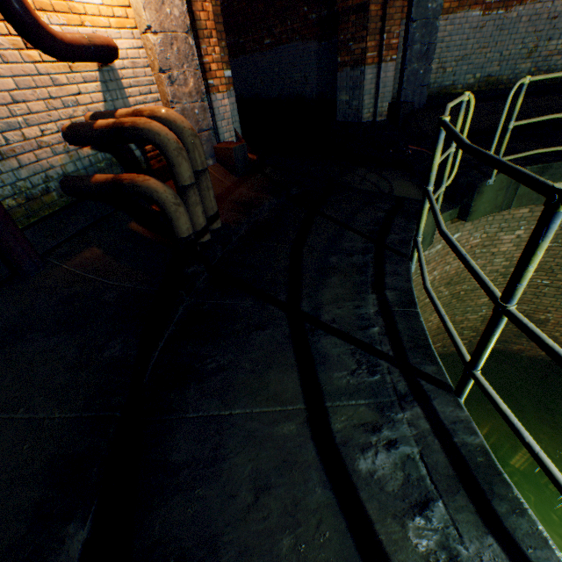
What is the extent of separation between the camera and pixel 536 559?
1.10 metres

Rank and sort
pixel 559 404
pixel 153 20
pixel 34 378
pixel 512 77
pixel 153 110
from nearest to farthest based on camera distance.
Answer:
pixel 34 378 → pixel 153 110 → pixel 153 20 → pixel 512 77 → pixel 559 404

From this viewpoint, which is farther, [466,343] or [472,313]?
[466,343]

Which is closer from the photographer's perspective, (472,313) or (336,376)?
(336,376)

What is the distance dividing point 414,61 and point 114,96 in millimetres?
6192

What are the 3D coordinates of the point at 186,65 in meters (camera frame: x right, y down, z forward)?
(-1.28, -2.91, 3.80)

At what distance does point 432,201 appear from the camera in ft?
6.94

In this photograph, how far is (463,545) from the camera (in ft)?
3.79

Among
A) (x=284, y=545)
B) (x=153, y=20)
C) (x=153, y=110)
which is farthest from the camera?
(x=153, y=20)

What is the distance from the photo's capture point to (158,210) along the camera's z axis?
3.60 metres

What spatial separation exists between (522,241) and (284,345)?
611 cm

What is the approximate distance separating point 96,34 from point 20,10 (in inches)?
29.1

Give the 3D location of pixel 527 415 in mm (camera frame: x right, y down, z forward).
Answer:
(7601, 4160, 8672)

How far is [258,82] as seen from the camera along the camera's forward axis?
10.3 metres

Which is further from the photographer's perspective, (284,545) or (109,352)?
(109,352)

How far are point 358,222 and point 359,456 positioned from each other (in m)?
2.68

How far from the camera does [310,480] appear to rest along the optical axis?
1.39 m

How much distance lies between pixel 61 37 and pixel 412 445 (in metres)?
3.98

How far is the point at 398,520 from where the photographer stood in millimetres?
1237

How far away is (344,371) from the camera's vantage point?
185 cm

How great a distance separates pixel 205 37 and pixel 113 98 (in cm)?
175

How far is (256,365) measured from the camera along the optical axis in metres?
1.96

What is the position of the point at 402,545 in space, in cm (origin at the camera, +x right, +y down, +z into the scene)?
(51, 110, 117)
